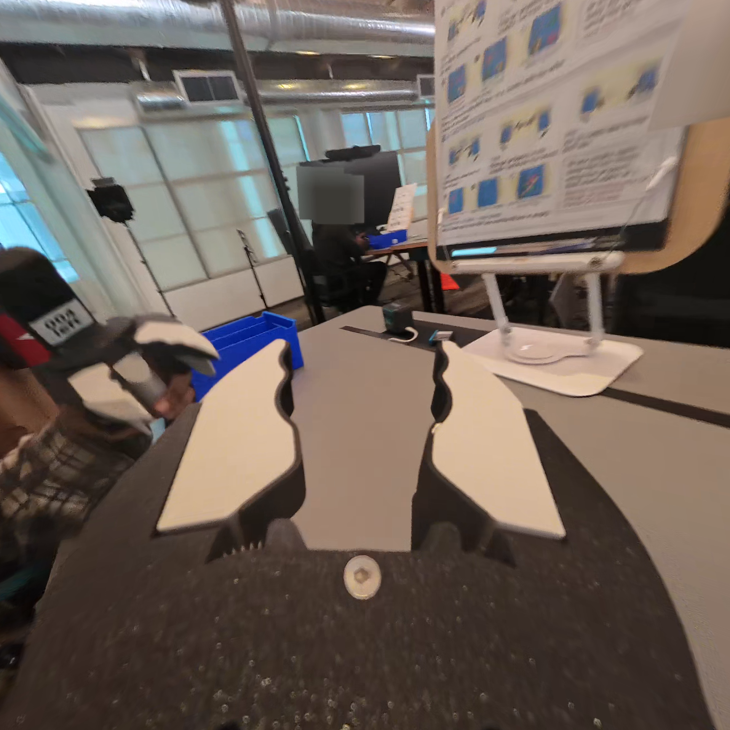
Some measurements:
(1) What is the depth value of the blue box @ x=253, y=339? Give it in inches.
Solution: 22.8 inches
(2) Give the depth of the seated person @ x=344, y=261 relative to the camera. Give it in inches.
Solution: 106.4 inches
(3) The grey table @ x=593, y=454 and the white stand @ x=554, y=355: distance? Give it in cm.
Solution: 19.9 centimeters
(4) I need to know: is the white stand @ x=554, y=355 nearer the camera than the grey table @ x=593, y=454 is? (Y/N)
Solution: N
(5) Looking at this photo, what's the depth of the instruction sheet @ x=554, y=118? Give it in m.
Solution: 0.332 meters
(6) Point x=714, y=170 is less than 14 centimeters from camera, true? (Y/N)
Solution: N
